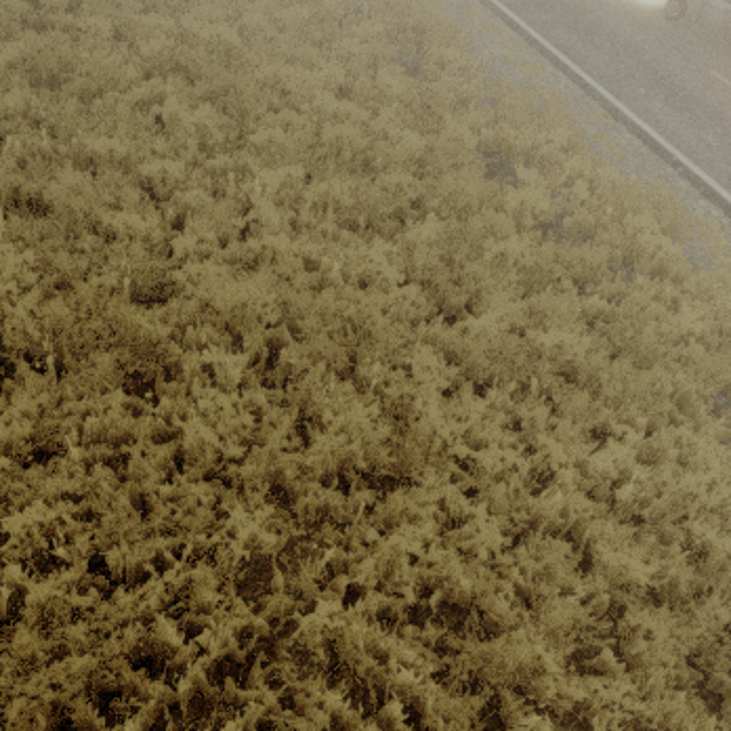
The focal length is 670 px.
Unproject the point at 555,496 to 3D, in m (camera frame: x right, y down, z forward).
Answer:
(1.63, 1.12, 5.70)

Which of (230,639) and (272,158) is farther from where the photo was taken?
(272,158)

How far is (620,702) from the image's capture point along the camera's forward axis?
4939 millimetres

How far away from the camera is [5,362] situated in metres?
5.90

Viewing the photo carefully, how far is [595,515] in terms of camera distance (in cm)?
585

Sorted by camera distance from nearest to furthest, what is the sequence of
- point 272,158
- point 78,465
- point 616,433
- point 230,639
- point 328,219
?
point 230,639, point 78,465, point 616,433, point 328,219, point 272,158

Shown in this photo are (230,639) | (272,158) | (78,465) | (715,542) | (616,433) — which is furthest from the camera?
(272,158)

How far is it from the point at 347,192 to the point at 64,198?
2994 mm

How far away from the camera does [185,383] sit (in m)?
5.91

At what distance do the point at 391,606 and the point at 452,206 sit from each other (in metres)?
5.51

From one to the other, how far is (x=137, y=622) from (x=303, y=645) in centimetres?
119

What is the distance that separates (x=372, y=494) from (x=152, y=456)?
172cm

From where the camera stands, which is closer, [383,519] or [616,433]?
[383,519]

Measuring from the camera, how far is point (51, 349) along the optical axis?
17.8ft

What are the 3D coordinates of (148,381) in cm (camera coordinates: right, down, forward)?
(-193, 14, 607)

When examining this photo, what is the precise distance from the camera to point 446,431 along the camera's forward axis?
554 centimetres

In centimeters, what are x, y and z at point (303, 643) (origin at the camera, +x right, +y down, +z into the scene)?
(-43, 195, 475)

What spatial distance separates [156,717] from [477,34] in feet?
43.2

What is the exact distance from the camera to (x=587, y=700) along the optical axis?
4.72 meters

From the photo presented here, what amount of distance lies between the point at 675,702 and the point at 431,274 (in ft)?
15.8

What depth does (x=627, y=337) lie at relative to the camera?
23.7 feet

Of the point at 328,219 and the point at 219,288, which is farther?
the point at 328,219

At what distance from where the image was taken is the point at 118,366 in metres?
5.82
